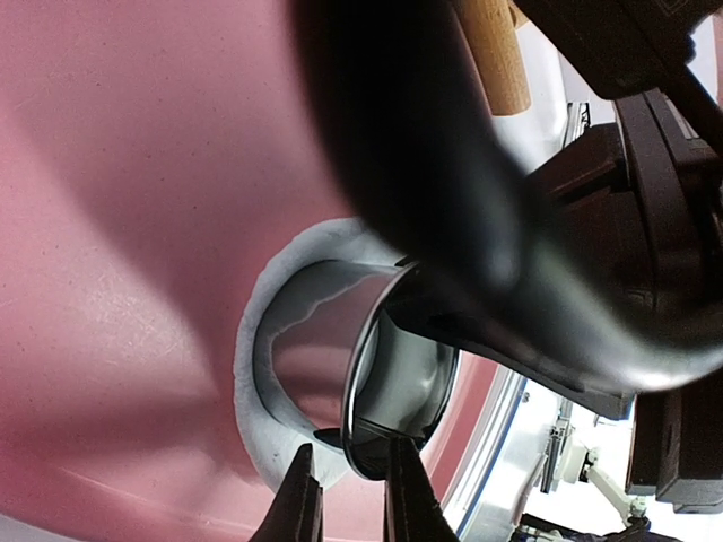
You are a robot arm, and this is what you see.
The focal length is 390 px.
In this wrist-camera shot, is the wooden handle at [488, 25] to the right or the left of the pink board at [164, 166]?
right
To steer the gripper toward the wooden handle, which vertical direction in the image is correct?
up
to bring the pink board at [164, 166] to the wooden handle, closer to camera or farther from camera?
farther
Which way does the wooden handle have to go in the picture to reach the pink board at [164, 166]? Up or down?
down
